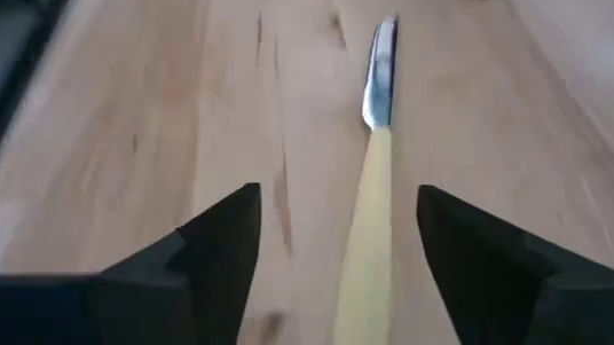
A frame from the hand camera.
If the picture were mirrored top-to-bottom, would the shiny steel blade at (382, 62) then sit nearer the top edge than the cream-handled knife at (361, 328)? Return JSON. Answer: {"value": "no"}
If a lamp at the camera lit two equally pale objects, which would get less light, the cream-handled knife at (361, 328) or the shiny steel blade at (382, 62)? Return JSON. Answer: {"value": "the shiny steel blade"}
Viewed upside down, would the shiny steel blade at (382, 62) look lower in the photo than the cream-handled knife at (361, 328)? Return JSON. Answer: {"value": "yes"}
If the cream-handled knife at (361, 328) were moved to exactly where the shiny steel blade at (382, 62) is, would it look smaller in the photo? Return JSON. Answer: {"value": "yes"}
